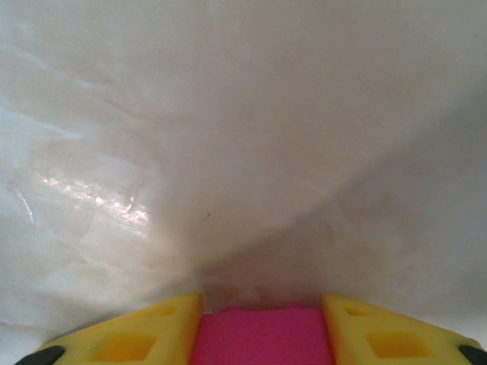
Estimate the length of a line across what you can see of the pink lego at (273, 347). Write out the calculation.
Actual size ≈ 3.2 cm
Endpoints: (194, 347), (328, 347)
Size in pixels = 328 - 194 = 134 px
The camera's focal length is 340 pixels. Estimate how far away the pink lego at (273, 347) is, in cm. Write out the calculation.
Depth = focal length * actual size / size in pixels = 340 * 3.2 / 134 = 8.1 cm
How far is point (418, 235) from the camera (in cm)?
8.5
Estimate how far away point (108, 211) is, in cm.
8.6
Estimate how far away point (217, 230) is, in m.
0.086
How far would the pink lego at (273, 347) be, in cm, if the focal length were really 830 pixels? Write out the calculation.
Depth = focal length * actual size / size in pixels = 830 * 3.2 / 134 = 19.8 cm
